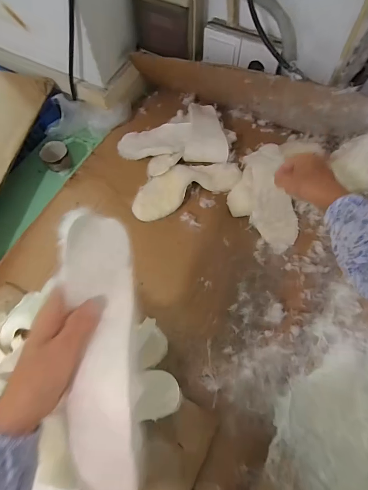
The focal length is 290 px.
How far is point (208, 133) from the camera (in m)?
0.650
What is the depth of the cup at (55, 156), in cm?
65.4
